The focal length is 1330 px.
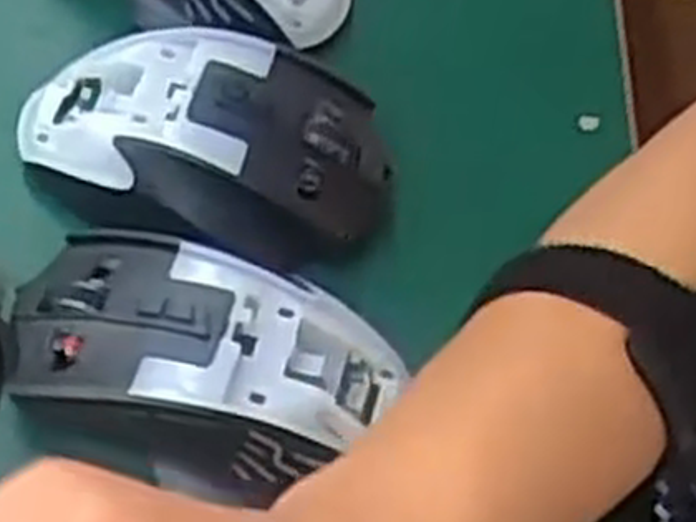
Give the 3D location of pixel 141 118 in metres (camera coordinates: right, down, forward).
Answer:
(-0.064, -0.044, 0.405)

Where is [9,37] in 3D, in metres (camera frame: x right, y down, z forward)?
(-0.122, -0.080, 0.465)

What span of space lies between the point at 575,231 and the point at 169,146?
121mm

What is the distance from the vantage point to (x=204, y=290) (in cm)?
36.9

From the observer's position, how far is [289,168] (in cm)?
41.1

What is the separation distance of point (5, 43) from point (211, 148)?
113mm

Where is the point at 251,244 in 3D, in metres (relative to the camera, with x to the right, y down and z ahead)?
(-0.030, -0.005, 0.406)

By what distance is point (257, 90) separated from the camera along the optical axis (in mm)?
411

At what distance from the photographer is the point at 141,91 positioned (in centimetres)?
41.4

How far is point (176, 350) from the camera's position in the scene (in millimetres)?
356

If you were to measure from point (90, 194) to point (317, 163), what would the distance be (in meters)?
0.071

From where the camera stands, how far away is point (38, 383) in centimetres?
35.9

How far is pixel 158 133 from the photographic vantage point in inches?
15.75

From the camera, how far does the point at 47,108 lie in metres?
0.430

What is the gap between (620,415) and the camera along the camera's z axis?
33.0cm
